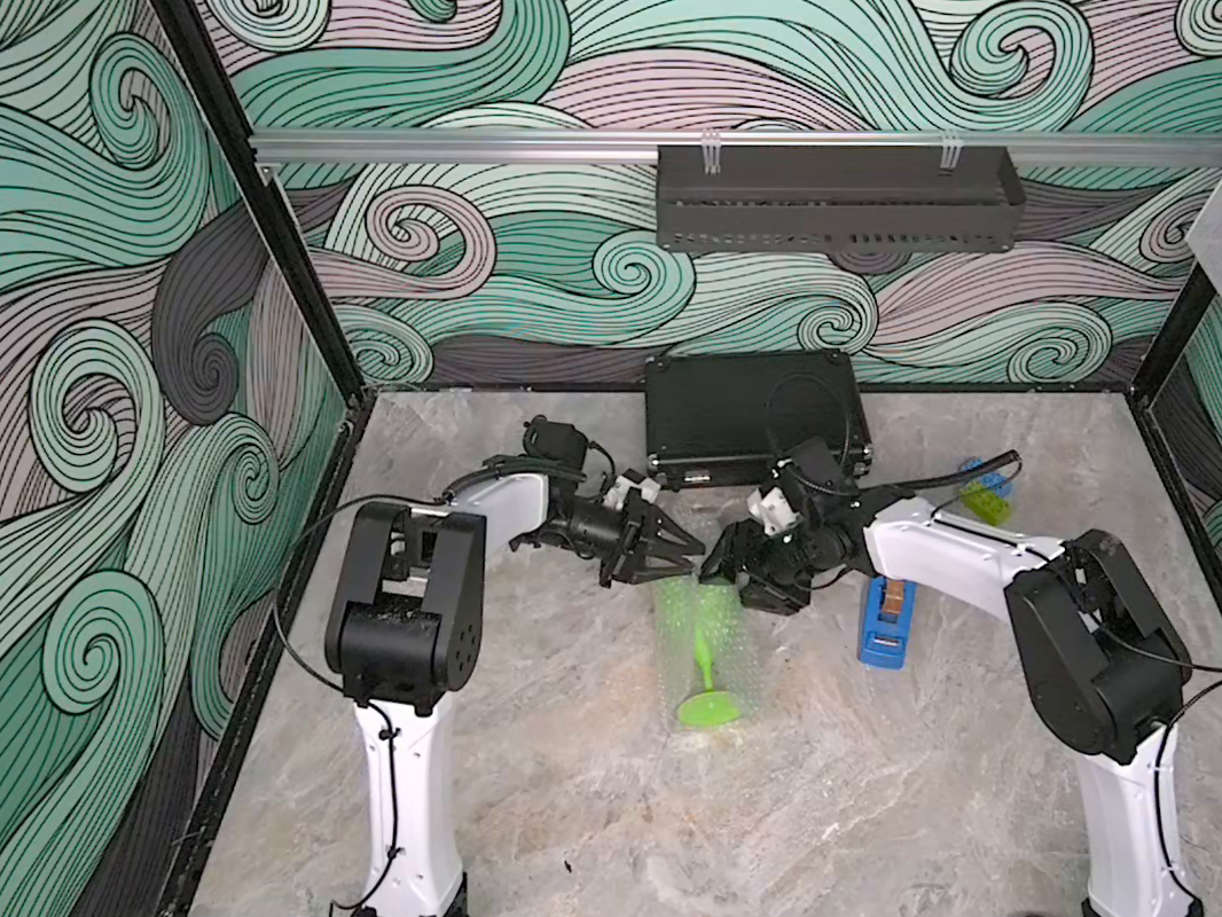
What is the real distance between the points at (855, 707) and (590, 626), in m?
0.32
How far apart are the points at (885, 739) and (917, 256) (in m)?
0.62
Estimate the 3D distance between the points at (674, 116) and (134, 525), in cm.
72.0
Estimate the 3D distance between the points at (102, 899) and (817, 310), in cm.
103.5
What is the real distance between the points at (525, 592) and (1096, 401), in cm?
85.9
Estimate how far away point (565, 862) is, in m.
0.82
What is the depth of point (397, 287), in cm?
115.5
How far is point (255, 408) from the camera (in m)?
1.02
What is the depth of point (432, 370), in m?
1.26
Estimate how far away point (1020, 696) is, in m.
0.93
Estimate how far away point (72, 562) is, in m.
0.74
